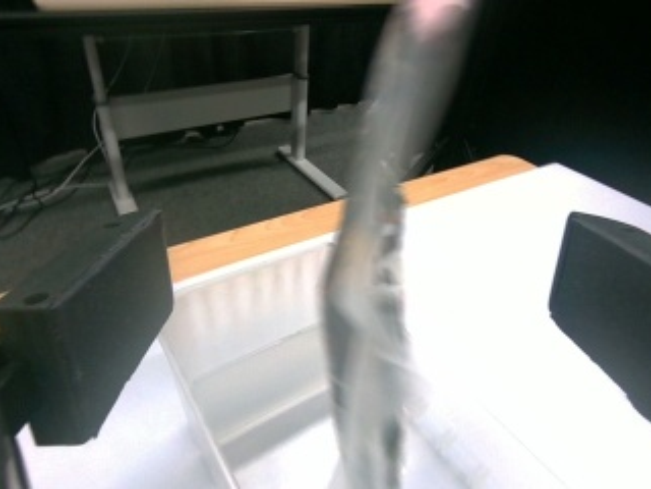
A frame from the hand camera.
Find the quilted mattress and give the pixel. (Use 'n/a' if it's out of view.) n/a
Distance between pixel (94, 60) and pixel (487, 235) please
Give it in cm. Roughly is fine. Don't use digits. one hundred thirty-six centimetres
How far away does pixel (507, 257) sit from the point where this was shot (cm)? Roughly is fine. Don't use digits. forty-four centimetres
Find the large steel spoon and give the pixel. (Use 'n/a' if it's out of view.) n/a
